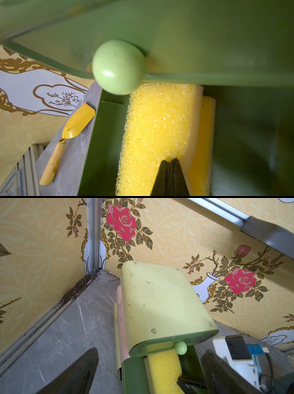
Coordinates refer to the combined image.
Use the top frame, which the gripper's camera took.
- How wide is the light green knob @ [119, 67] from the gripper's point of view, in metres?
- 0.023 metres.
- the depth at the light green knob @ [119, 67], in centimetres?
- 5.4 centimetres.
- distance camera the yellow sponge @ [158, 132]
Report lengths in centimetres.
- 10.8 centimetres.
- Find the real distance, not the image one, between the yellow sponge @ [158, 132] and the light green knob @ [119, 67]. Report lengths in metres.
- 0.068 metres.
